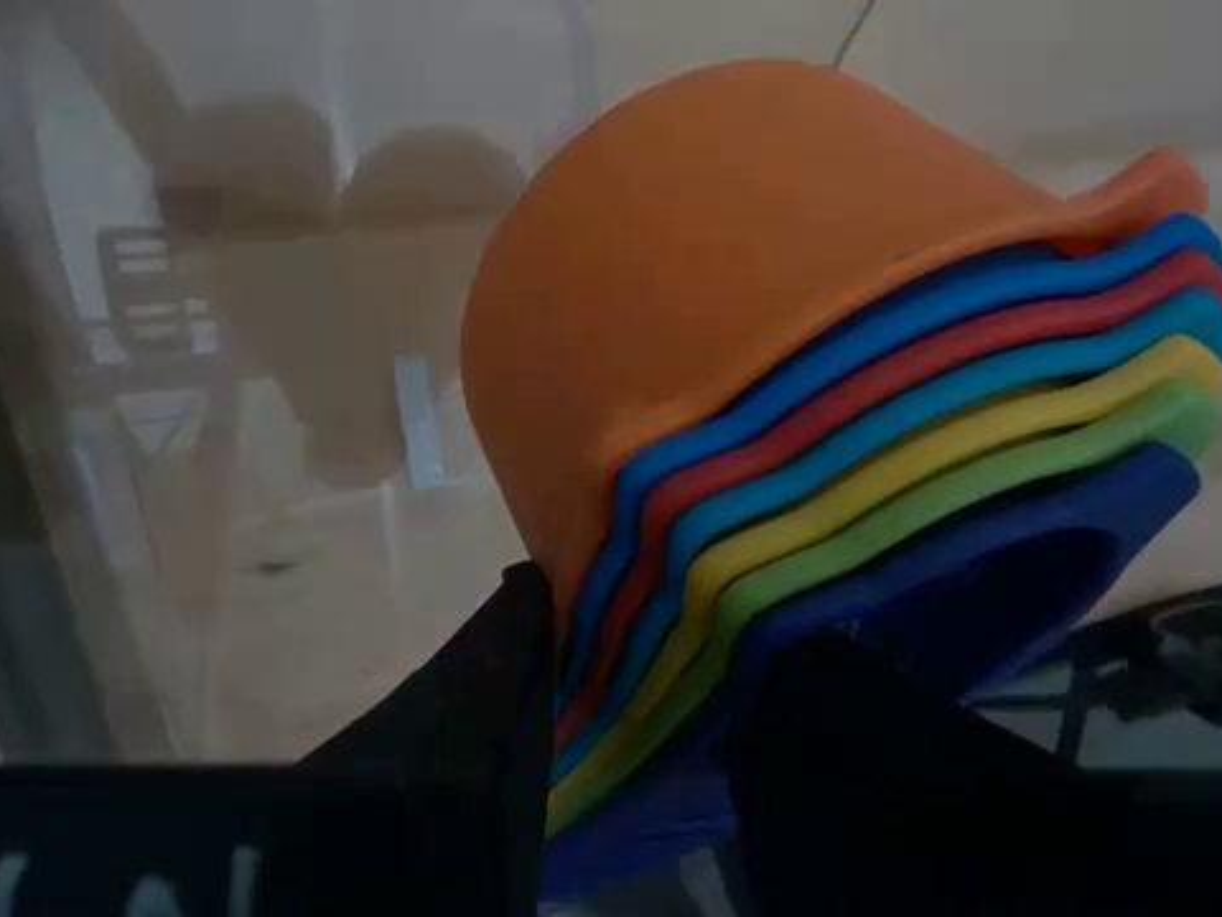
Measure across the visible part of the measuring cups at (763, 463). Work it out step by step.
Actual size: about 7.5 cm
Edge pixels: (507, 502), (1217, 395)
Size in the image = sqrt((1217 - 507)^2 + (502 - 395)^2) = 718 px
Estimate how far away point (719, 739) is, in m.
0.089
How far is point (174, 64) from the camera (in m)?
0.186
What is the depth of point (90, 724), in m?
0.234
